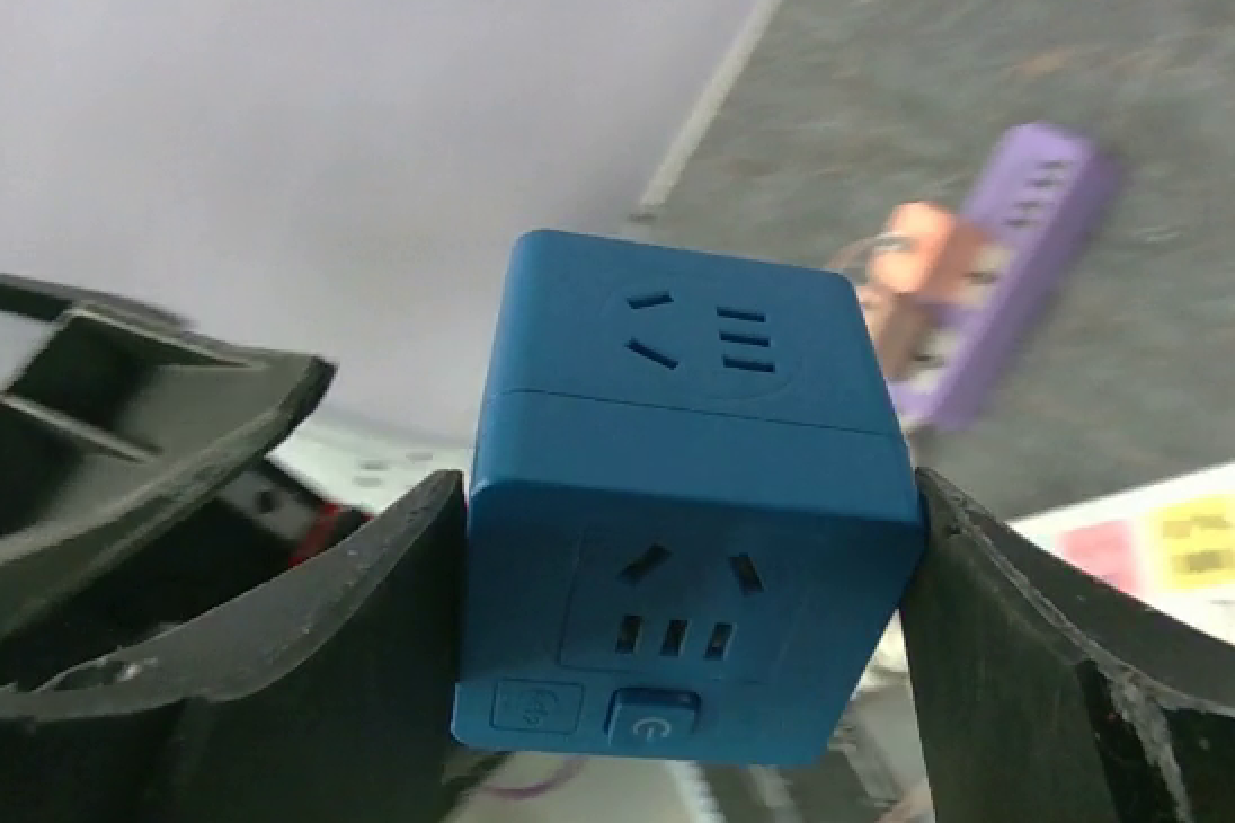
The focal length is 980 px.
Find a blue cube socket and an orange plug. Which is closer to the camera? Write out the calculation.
Blue cube socket: pixel (692, 483), depth ~ 12.2 cm
Orange plug: pixel (925, 262), depth ~ 46.6 cm
Compare the depths: 12.2 < 46.6
Answer: blue cube socket
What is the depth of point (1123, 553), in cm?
40.1
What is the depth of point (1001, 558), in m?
0.105
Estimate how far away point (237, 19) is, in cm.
67.3
